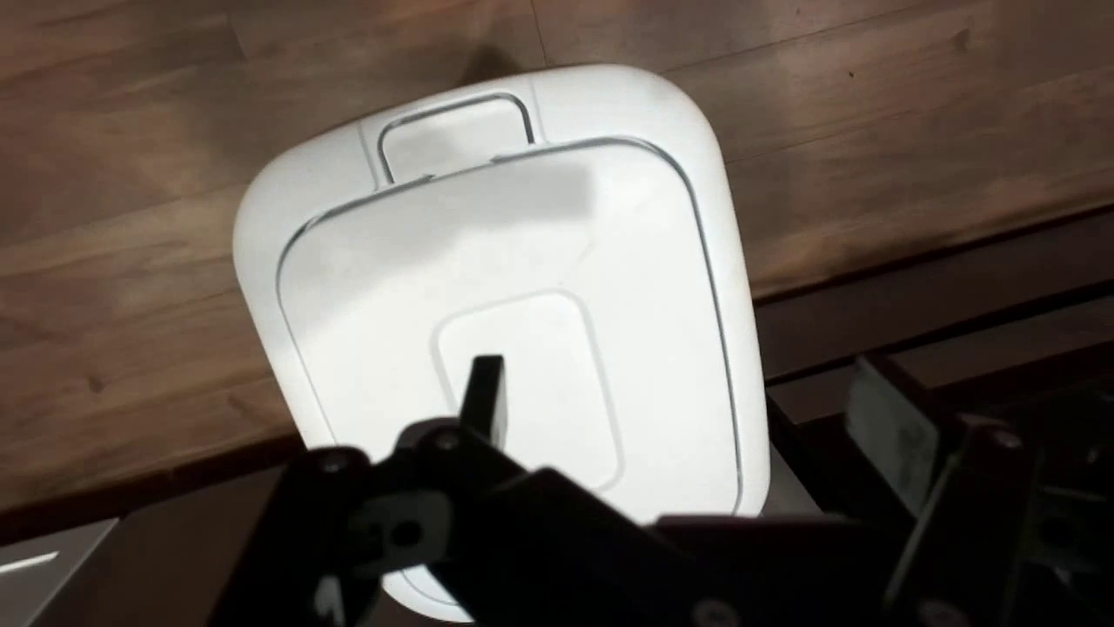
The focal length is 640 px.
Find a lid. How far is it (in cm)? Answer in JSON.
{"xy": [527, 259], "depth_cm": 38.4}
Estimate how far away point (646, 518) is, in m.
0.456
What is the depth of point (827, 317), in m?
0.948
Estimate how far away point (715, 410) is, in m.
0.421
